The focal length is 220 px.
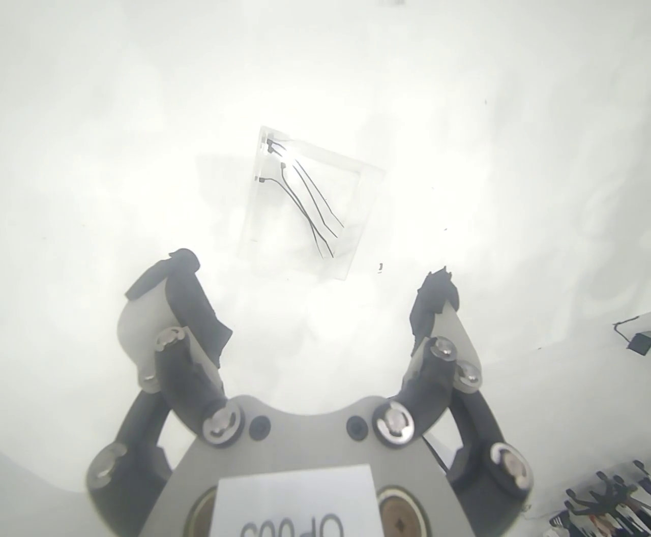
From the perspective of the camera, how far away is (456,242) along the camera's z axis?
0.25 metres

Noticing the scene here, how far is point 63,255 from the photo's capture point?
197mm

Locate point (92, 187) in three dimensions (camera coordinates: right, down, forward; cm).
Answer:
(-17.8, -6.4, 18.2)

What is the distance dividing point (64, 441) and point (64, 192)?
298 millimetres

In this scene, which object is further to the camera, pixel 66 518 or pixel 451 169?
pixel 66 518

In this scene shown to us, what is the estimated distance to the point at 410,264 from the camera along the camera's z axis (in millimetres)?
249

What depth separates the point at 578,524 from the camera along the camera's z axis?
254.2cm

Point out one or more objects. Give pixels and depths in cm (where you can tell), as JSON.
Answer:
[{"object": "clear tray", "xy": [363, 175]}, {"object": "desk", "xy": [508, 152], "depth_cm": 21.9}]

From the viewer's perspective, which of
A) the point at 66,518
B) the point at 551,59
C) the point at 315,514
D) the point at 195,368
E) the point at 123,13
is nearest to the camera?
the point at 315,514

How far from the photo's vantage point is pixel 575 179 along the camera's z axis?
240 mm

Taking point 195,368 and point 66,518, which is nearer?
point 195,368

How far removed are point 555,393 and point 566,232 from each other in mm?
304

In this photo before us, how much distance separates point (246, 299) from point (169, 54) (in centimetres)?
20.3

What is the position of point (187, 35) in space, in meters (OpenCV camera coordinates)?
(-0.087, -0.162, 0.158)

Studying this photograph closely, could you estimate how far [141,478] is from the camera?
63mm

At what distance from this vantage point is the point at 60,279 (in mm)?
204

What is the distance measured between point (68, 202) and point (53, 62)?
0.309 feet

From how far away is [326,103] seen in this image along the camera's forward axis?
184 mm
